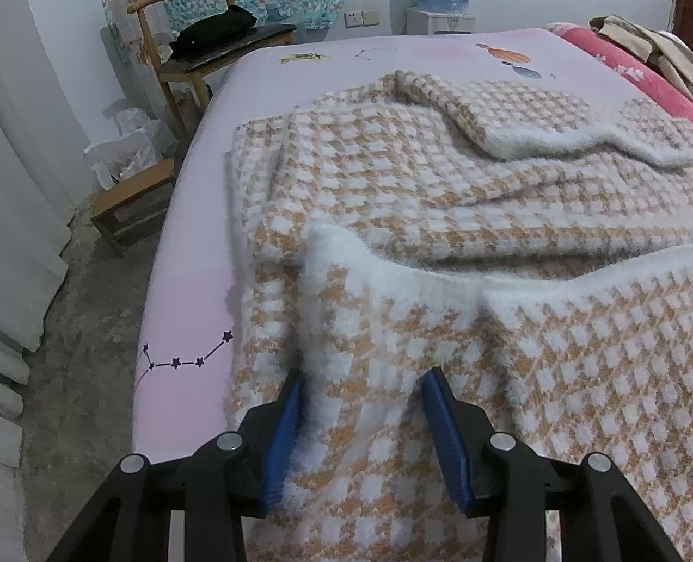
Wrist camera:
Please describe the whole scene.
A fuzzy tan-and-white checked garment lies folded over on a bed with a pale pink-lilac sheet, with two dark gripper jaws with blue inner pads in front of it. A red-pink flowered cloth lies at the far right of the bed. To the left are a grey floor, a low wooden stool, some plastic bags and a wooden chair with a black item on its seat.
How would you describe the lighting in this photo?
Dim, cool indoor light
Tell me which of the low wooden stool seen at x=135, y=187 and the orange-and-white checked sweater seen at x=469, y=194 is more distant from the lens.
In this photo, of the low wooden stool seen at x=135, y=187 and the orange-and-white checked sweater seen at x=469, y=194, the more distant one is the low wooden stool.
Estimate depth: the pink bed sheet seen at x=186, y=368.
The depth of the pink bed sheet seen at x=186, y=368 is 144 mm.
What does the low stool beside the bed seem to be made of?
It seems to be made of brown wood.
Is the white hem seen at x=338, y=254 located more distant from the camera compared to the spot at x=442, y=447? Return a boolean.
True
